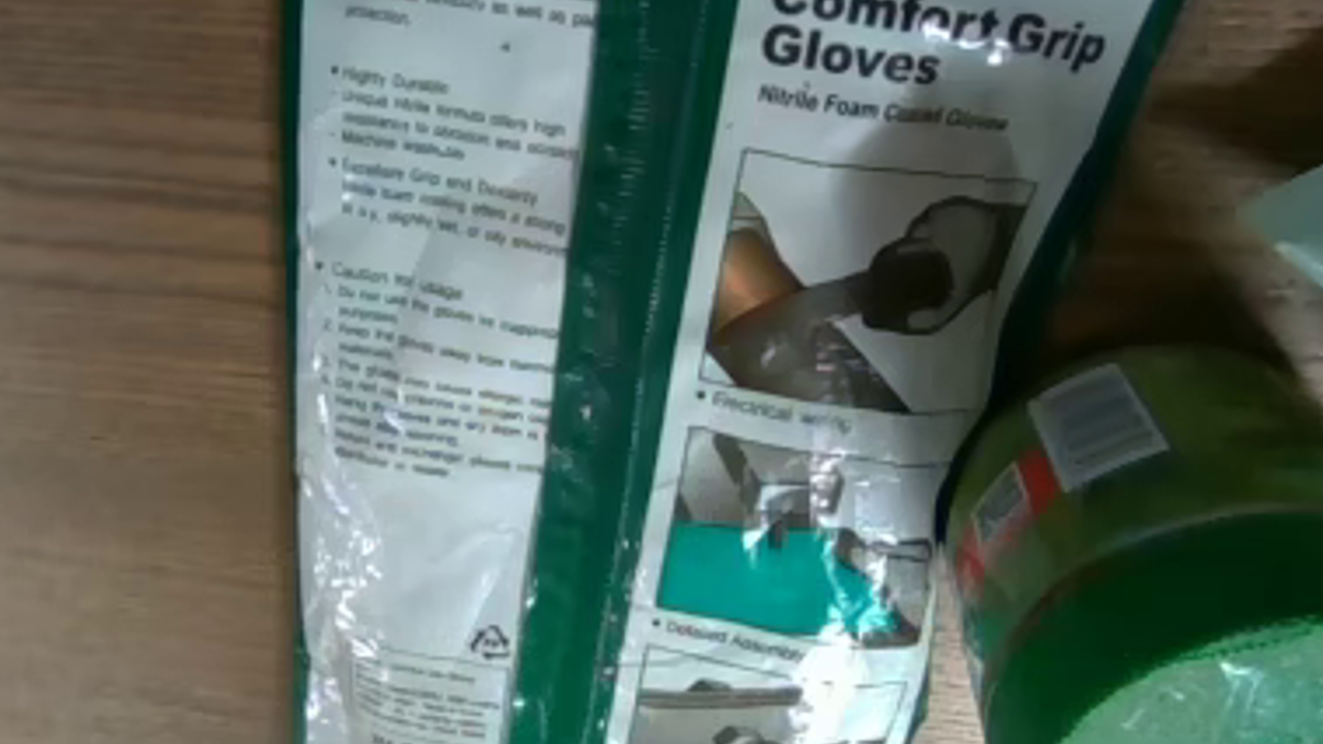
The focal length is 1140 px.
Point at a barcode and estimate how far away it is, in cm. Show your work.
Position in the image: (1090, 420)
Edges: (1043, 446), (1143, 404)
Size in pixels = √((1143 − 1043)² + (446 − 404)²) = 108 px
Real size ≈ 1.5 cm
Depth = focal length × real size ÷ size in pixels = 1140 × 1.5 ÷ 108 = 15.8 cm
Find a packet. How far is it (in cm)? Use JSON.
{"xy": [713, 85], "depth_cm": 17.4}
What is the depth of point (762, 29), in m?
0.169
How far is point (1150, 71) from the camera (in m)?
0.170
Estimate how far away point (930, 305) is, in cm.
18.3
